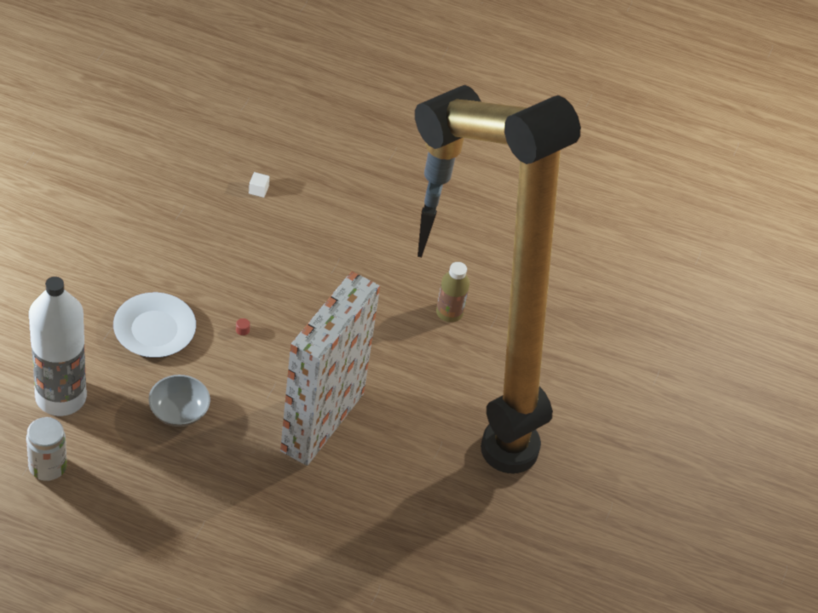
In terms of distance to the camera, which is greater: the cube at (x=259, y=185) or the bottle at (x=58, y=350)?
The cube, by depth.
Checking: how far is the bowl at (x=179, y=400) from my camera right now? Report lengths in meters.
3.40 m from the camera.
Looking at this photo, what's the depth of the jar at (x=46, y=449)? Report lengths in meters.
It's roughly 3.20 m from the lens.
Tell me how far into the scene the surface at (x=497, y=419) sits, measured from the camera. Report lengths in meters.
3.31 m from the camera.
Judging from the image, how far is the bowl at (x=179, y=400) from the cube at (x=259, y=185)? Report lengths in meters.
Roughly 0.51 m in a straight line.
